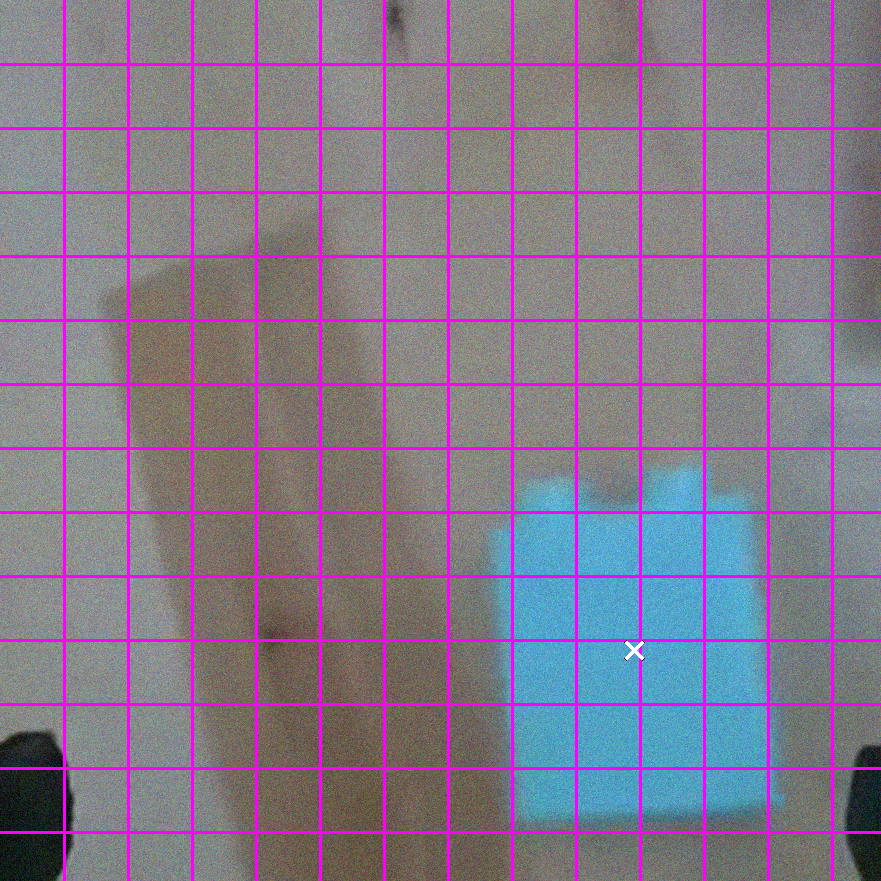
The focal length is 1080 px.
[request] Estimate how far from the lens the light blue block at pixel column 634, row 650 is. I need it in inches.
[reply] 5 inches
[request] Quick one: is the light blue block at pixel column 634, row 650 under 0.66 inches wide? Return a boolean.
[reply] False
